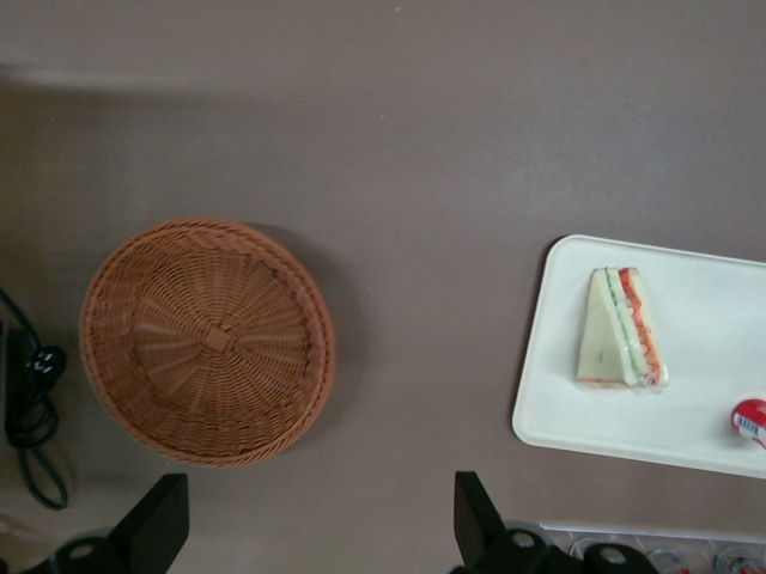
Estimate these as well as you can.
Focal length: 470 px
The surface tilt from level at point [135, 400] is 54°.
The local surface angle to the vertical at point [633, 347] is 40°.
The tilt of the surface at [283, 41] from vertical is 90°.
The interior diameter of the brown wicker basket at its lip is 11 inches.
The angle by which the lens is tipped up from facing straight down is 10°.
